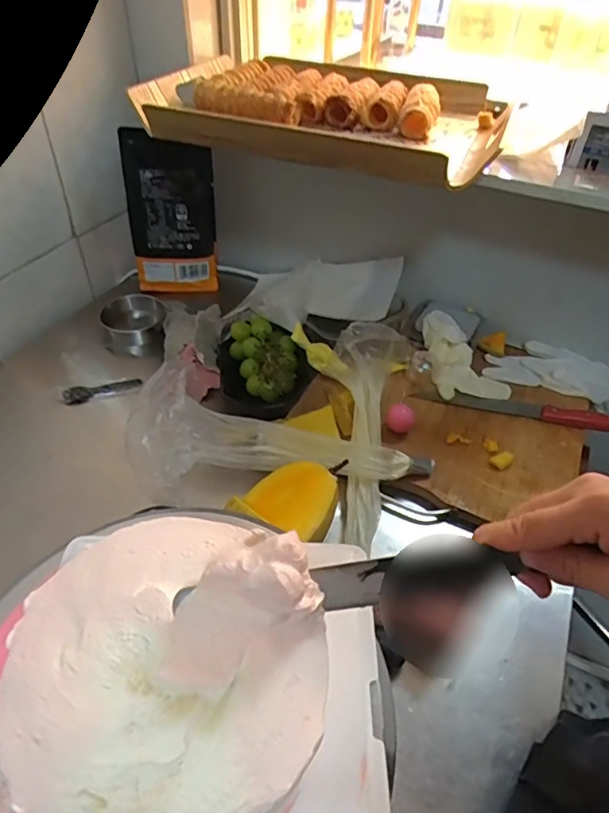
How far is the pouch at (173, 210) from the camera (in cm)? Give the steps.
Opposite edges: (164, 140), (173, 293)
Real span ≈ 25.1 cm
Span in pixels = √((173 - 164)² + (293 - 140)²) = 153 px
Focal length ≈ 520 px
Depth = focal length × real span / span in pixels = 520 × 25.1 / 153 = 85.3 cm
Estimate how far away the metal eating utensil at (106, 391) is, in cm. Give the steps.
Opposite edges: (61, 397), (143, 384)
Real span ≈ 11.5 cm
Span in pixels = √((143 - 61)² + (397 - 384)²) = 83 px
Depth = focal length × real span / span in pixels = 520 × 11.5 / 83 = 72.0 cm
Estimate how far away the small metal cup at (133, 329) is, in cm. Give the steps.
Opposite edges: (99, 318), (165, 318)
Real span ≈ 10.6 cm
Span in pixels = 165 - 99 = 66 px
Depth = focal length × real span / span in pixels = 520 × 10.6 / 66 = 83.5 cm
